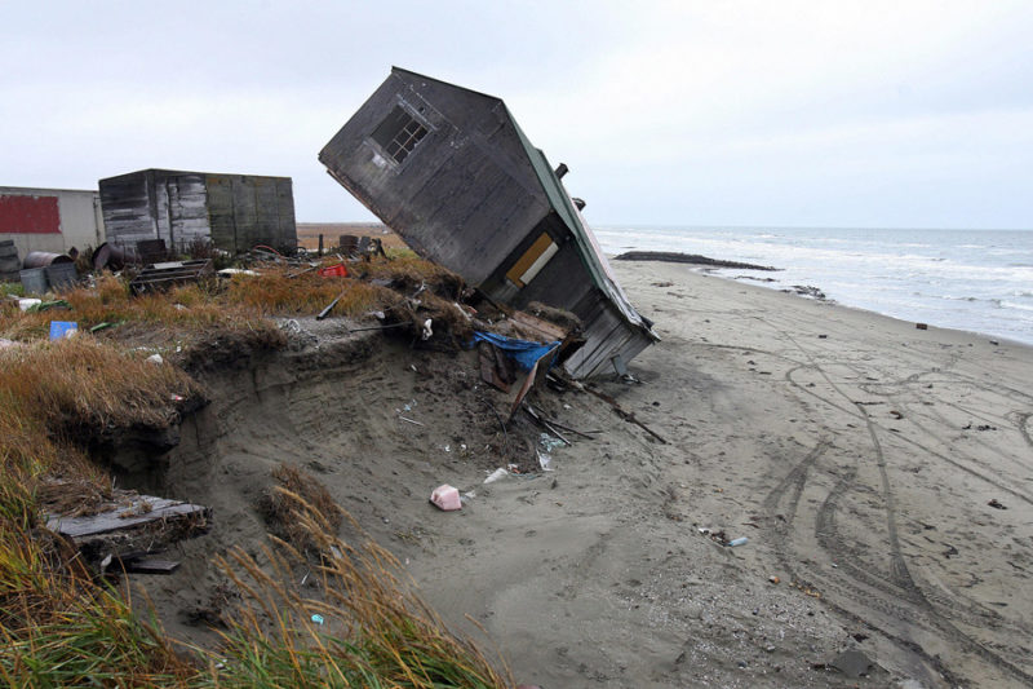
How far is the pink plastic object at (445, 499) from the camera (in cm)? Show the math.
Edges: (429, 499), (461, 499)
True size: about 34.6 cm
Size in the image = 461 - 429 = 32 px
Focal length: about 660 px
Distance = focal length * true size / size in the image = 660 * 34.6 / 32 = 713.6 cm
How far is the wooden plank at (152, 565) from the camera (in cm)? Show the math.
Edges: (125, 566), (180, 566)
True size: about 32.2 cm
Size in the image = 180 - 125 = 55 px
Distance = focal length * true size / size in the image = 660 * 32.2 / 55 = 386.4 cm
